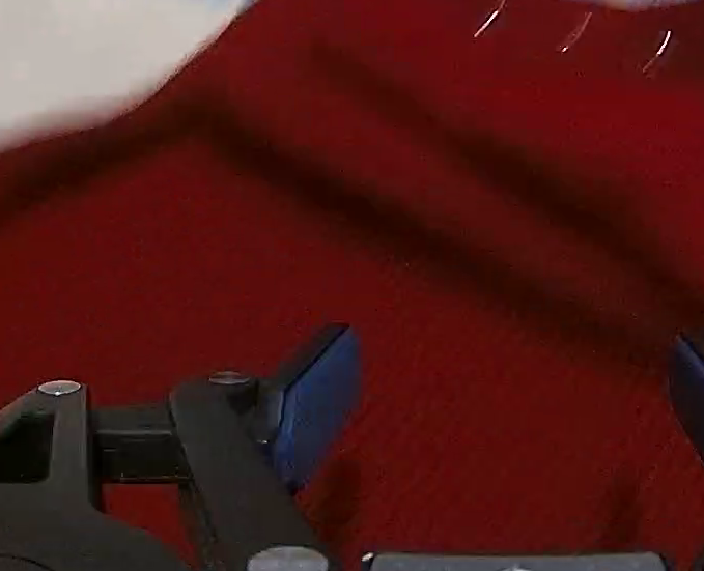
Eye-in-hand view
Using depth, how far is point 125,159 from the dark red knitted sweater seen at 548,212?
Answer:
15 cm
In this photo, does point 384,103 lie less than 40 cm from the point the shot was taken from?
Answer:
yes
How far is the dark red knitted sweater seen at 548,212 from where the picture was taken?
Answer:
23 cm
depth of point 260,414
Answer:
10 cm
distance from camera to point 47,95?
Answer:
32 cm
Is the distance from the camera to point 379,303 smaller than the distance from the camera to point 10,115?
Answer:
yes
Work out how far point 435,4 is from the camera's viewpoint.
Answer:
30 cm
